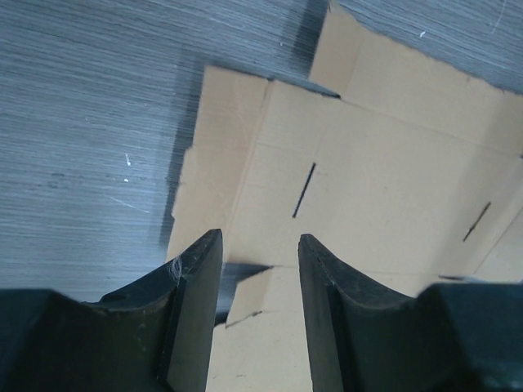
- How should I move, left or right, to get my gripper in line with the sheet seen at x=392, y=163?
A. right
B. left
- A
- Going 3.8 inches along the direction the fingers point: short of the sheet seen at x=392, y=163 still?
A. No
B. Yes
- B
